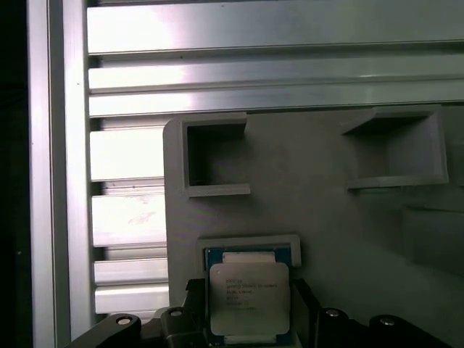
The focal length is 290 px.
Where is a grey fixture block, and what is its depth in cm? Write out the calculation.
Pixel: (399, 143)
Edge pixels: (355, 148), (444, 143)
Size in pixels = √((444 - 355)² + (148 - 143)²) = 89 px
True size ≈ 4.7 cm
Distance = focal length × true size / size in pixels = 290 × 4.7 / 89 = 15.3 cm
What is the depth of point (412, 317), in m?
0.169
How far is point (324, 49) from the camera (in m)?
0.184
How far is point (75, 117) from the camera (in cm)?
17.8
